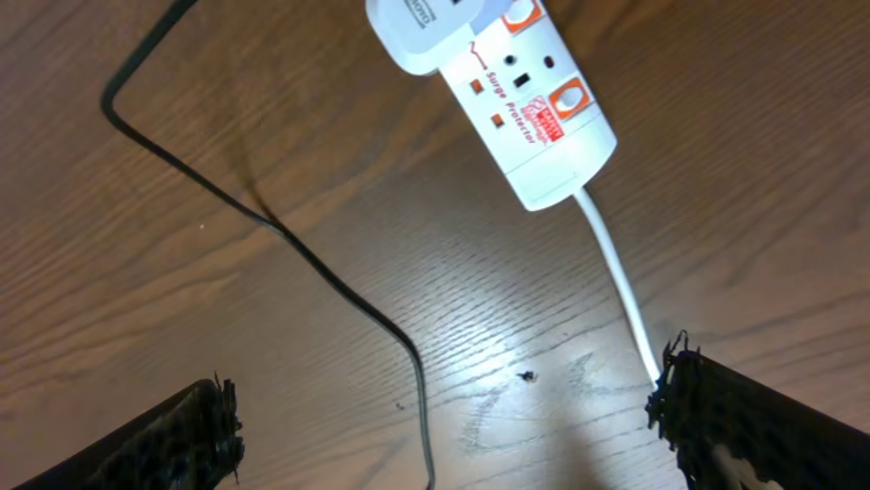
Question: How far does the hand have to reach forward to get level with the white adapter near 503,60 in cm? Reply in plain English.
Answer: Counting only the direction the gripper points, the white adapter near 503,60 is ahead of the jaw tips by 19 centimetres.

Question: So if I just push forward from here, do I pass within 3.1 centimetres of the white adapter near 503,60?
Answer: Nope.

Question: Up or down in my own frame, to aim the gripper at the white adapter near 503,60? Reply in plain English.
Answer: To aim directly at the white adapter near 503,60, the end effector must shift, in its own frame, up.

